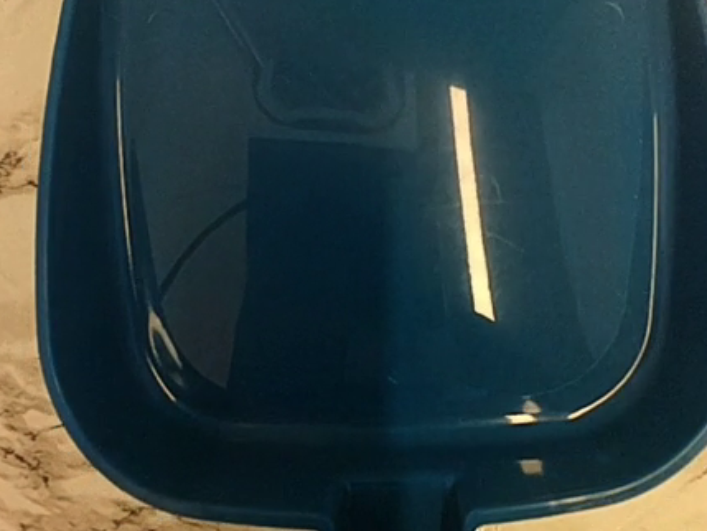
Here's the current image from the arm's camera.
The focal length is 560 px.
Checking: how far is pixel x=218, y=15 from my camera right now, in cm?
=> 11.3
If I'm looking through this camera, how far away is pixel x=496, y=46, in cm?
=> 11.0
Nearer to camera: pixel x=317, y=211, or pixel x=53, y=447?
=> pixel x=317, y=211
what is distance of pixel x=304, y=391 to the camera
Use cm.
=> 11.0
